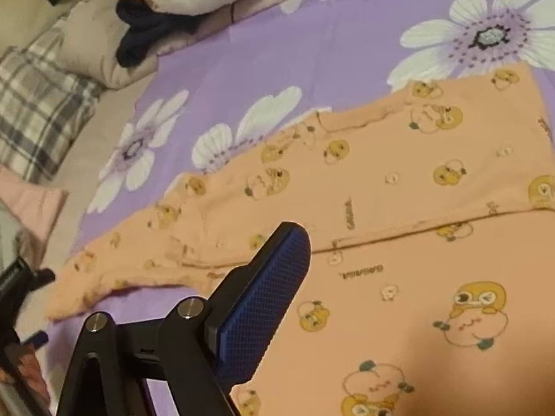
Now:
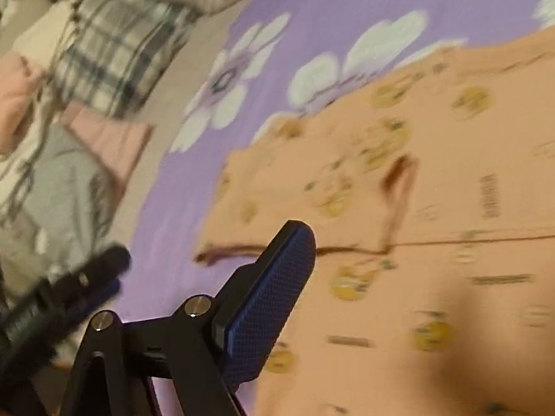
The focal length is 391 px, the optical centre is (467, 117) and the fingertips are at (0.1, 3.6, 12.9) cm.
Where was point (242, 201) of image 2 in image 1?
[155, 245]
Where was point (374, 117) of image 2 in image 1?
[262, 169]
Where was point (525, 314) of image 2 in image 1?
[381, 293]
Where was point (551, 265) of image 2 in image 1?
[396, 256]
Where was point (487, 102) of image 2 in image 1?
[347, 151]
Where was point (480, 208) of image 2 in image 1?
[345, 224]
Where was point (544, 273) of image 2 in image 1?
[391, 262]
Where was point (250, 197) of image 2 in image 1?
[162, 241]
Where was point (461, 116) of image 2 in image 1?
[328, 162]
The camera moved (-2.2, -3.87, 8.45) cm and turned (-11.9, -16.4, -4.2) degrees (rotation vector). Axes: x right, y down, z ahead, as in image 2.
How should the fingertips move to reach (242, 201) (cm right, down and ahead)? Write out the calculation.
Same point in image 1: (155, 245)
Lens distortion: too large to triangulate
Depth by eye ≈ 29.9 cm
Right of the camera ≈ -19.9 cm
Down from the camera ≈ 7.5 cm
From the fingertips = (right, down, depth) - fingertips = (-19.9, 7.5, 29.9) - (0.1, 3.6, 12.9) = (-20.0, 3.9, 17.0) cm
Between the fingers? no
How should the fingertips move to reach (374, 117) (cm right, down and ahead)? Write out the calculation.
Same point in image 1: (262, 169)
Lens distortion: too large to triangulate
Depth by eye ≈ 32.3 cm
Right of the camera ≈ -7.8 cm
Down from the camera ≈ 0.1 cm
From the fingertips = (right, down, depth) - fingertips = (-7.8, 0.1, 32.3) - (0.1, 3.6, 12.9) = (-7.9, -3.5, 19.4) cm
Between the fingers? no
